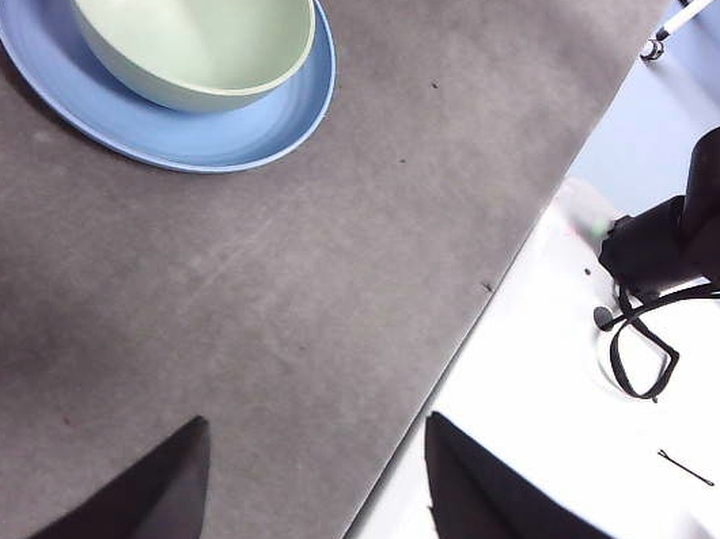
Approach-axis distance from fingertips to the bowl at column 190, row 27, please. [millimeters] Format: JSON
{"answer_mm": 317}
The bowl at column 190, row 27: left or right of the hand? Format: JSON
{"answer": "left"}
